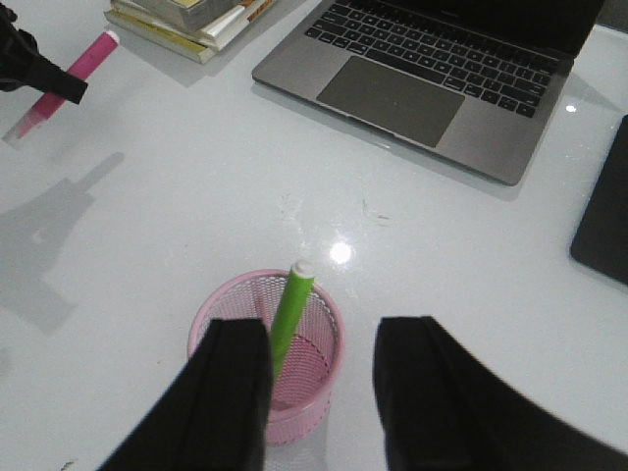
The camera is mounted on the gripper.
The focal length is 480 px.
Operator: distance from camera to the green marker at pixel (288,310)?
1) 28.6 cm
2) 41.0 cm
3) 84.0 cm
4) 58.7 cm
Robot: 1)
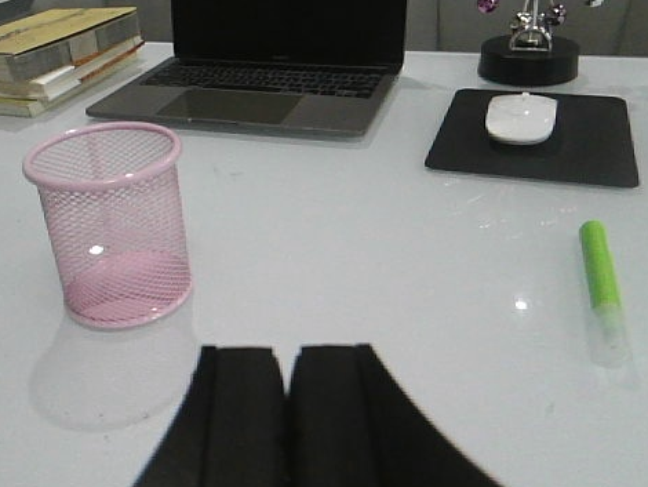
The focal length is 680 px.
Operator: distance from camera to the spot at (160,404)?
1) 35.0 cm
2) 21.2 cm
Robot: 1)
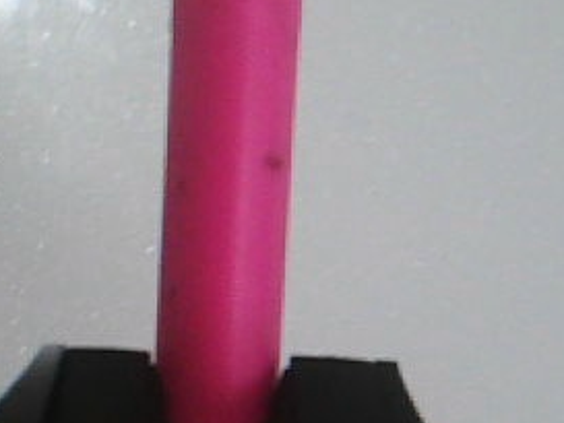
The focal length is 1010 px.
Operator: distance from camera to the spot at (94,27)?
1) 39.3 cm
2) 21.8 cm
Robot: 2)
